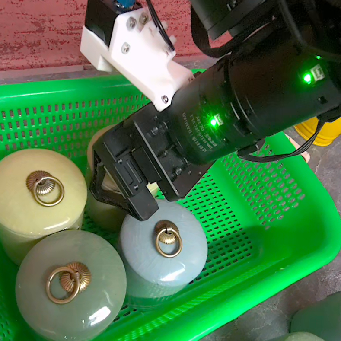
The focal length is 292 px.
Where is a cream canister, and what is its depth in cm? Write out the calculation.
Pixel: (37, 194)
Endpoints: (9, 154), (55, 232)
Apparent span = √((55 − 9)² + (232 − 154)²) = 91 px
True span ≈ 7.6 cm
Distance from the camera = focal length × true span / apparent span = 292 × 7.6 / 91 = 24.4 cm
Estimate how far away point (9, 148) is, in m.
0.31
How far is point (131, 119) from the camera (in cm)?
20.7
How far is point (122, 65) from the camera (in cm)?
20.9
